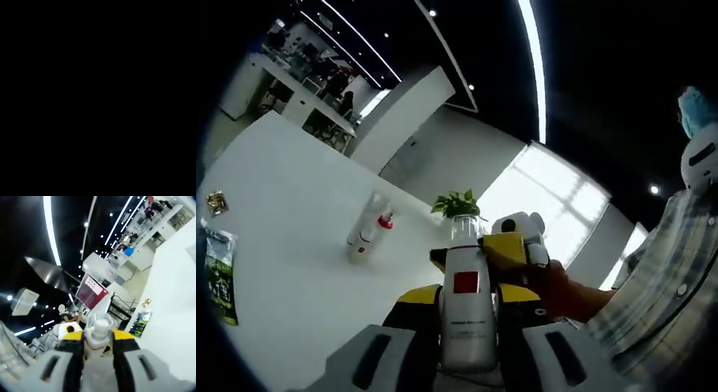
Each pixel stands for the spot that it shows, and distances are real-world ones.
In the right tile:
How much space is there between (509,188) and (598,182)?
161.5 cm

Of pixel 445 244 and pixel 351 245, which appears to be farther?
pixel 445 244

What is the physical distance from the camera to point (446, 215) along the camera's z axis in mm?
1226

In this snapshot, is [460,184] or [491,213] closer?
[491,213]

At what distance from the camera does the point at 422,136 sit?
139.53 inches

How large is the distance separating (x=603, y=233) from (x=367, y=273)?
2.98 m

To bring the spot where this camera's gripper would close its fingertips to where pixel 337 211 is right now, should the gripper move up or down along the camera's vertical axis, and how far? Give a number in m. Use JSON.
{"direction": "up", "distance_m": 0.036}

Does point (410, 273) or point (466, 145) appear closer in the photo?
point (410, 273)

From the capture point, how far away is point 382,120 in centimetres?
224.6

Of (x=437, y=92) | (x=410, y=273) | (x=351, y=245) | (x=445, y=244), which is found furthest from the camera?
(x=437, y=92)

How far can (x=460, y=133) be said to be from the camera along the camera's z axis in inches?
129.44

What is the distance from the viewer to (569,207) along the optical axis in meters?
2.34

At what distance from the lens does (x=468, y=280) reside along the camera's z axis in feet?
0.31

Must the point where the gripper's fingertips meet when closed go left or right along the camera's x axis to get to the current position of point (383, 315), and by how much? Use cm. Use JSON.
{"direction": "left", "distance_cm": 16.8}

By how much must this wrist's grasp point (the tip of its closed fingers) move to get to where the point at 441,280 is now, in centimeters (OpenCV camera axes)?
(-8.8, 23.9, 50.3)

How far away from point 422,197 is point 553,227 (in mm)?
2307

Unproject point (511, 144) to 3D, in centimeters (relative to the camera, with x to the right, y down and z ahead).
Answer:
(84.5, -113.6, 292.3)

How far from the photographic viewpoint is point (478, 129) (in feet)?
10.50

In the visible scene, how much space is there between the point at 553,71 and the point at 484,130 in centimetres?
190.6

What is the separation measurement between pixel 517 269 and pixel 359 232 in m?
0.35

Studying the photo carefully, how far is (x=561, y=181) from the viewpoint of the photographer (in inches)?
97.87

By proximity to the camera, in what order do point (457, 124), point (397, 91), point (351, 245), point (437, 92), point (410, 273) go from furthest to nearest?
1. point (457, 124)
2. point (437, 92)
3. point (397, 91)
4. point (410, 273)
5. point (351, 245)

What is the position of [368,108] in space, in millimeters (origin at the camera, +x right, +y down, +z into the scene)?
(-3454, -3487, 4666)

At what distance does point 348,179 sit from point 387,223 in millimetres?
523

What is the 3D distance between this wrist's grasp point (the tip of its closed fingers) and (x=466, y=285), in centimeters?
3.5

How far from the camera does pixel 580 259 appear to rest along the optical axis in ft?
6.81

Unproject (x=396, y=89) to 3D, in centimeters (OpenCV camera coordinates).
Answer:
(-121.6, -207.0, 235.4)
